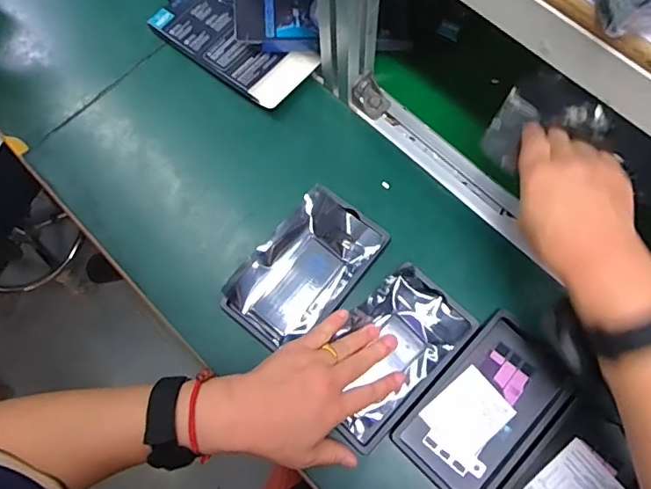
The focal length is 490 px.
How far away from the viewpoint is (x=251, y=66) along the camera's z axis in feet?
1.741

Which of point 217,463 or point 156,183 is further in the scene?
point 217,463

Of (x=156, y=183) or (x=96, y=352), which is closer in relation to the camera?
(x=156, y=183)

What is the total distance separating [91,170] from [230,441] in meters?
0.334

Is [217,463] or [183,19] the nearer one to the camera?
[183,19]

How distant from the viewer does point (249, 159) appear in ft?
1.718

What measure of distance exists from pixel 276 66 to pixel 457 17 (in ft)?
0.703

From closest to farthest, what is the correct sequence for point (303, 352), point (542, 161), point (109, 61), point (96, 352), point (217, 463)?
point (542, 161), point (303, 352), point (109, 61), point (217, 463), point (96, 352)

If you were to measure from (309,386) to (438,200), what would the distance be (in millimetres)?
234

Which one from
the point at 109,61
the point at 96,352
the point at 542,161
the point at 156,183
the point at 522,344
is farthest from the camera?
the point at 96,352

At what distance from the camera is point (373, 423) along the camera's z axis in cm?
43.8

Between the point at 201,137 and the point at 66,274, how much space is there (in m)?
0.771

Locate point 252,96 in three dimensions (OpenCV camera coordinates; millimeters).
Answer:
(-78, -159, 527)

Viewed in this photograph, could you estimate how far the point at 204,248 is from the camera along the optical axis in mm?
499

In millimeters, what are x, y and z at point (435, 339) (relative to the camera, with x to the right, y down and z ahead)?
(103, 89, 458)

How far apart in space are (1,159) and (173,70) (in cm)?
39.4

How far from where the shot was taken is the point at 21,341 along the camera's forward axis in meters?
1.255

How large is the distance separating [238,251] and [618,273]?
331mm

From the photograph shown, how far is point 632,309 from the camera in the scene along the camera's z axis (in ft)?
1.029

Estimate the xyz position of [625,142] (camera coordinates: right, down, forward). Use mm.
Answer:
(305, -104, 498)

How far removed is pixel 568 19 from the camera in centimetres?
31.3

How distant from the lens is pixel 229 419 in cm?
37.1

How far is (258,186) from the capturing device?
513 millimetres
